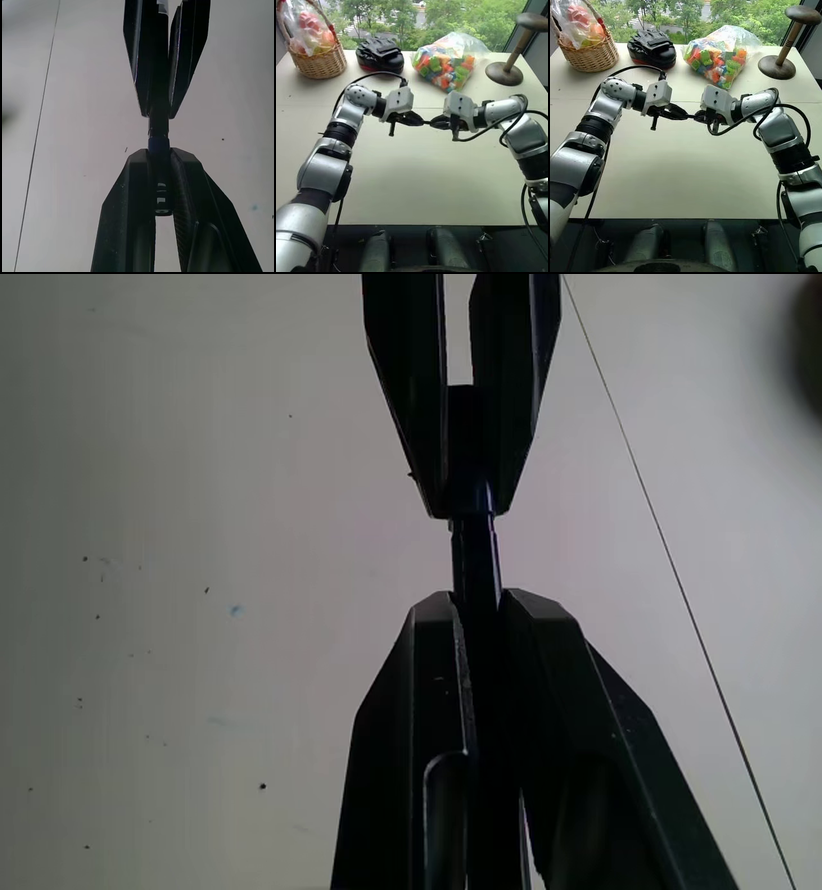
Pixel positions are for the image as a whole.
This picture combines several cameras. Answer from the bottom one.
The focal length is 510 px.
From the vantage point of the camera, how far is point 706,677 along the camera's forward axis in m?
0.217

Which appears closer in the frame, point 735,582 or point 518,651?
point 518,651

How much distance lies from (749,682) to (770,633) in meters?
0.030

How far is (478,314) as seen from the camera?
0.303 feet

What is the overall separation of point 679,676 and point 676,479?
106mm

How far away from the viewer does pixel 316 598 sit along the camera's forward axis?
7.20 inches

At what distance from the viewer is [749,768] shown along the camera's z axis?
20.5 cm

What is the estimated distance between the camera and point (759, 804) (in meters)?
0.199

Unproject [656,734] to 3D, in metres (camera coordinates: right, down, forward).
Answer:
(0.031, 0.019, 0.063)

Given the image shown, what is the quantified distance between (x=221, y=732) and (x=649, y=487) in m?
0.224

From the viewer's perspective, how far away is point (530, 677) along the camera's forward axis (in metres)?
0.070

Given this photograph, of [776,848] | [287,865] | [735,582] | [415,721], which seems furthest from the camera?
[735,582]

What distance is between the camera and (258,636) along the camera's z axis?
0.565ft

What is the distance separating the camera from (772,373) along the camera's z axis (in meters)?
0.310

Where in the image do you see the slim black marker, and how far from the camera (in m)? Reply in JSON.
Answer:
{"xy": [475, 562], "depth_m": 0.097}

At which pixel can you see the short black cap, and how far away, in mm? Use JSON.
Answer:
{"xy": [470, 441], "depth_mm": 96}

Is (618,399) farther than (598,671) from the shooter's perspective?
Yes

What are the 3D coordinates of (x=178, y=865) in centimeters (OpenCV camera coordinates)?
(-6.3, 8.0, 14.0)

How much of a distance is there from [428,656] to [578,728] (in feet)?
0.074
